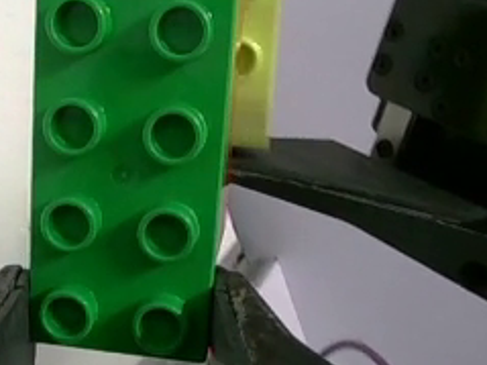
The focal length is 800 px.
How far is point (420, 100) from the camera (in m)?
0.233
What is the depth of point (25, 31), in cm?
53.3
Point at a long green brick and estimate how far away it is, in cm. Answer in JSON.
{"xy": [133, 47], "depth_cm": 12.6}
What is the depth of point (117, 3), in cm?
12.4
